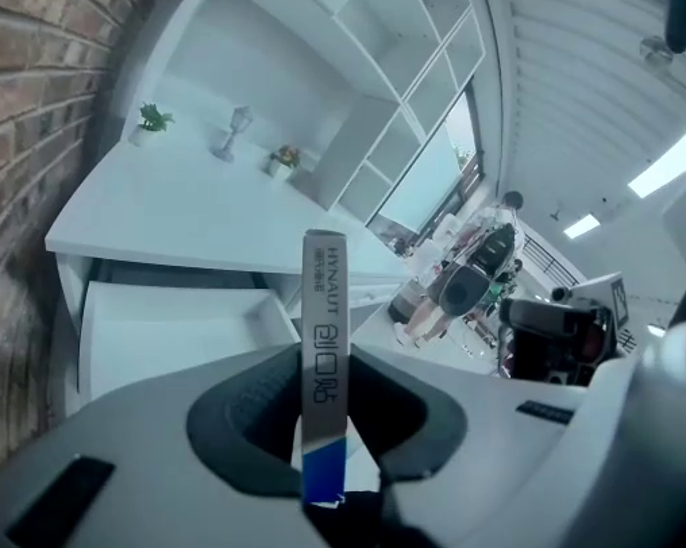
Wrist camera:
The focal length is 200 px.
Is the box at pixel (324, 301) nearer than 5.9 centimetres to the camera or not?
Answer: No
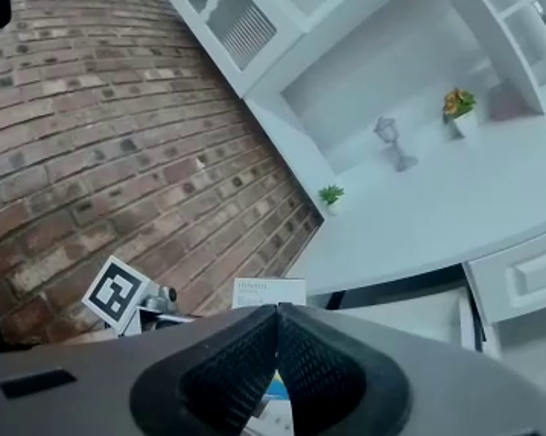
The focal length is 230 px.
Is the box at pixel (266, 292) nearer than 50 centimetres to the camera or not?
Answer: Yes
